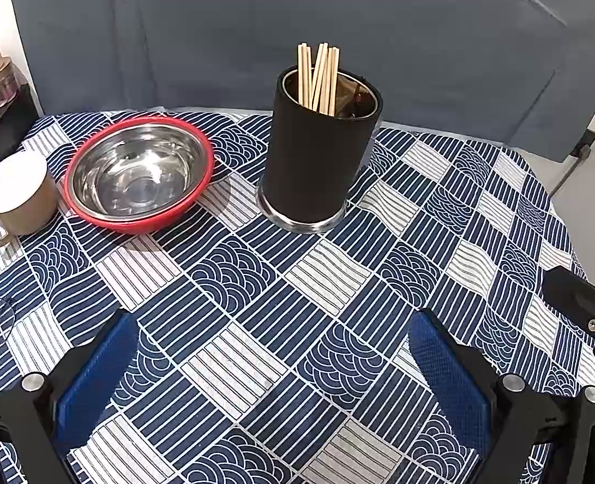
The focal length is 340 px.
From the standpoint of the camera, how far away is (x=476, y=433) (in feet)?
0.22

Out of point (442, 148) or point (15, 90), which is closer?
point (15, 90)

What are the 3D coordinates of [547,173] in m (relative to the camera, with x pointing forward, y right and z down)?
(0.688, 0.663, -0.161)

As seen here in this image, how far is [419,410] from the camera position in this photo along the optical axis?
30.2cm

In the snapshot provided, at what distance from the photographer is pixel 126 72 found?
1.367ft

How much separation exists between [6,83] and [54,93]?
9.4 centimetres

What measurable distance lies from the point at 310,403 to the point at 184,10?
49.3cm

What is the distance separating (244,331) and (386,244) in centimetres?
20.4

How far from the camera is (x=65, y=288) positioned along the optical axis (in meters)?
0.30

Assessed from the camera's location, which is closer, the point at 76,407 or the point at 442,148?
the point at 76,407

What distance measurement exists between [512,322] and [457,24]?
17.19 inches

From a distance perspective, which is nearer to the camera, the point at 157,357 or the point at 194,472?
the point at 194,472

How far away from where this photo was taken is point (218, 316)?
0.33 metres

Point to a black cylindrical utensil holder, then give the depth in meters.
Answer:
(317, 159), 0.318 meters

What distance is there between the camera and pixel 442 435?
28.8 centimetres

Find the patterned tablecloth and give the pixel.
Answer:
[250, 298]

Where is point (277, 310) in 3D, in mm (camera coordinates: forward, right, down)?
(341, -20, 70)

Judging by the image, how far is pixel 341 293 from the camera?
366 millimetres

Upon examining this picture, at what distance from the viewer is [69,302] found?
0.959 feet

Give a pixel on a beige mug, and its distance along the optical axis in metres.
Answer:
(18, 195), 0.278 metres
